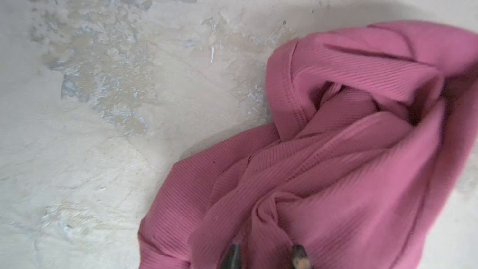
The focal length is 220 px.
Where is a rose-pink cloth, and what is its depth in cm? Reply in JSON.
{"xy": [339, 178], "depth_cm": 10.0}
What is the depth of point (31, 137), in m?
0.162
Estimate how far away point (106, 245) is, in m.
0.160
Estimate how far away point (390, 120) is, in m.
0.117
